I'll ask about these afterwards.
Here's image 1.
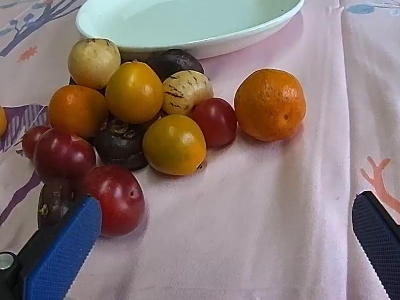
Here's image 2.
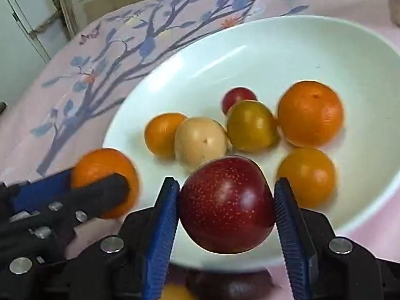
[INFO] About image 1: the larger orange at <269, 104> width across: 4.5 cm.
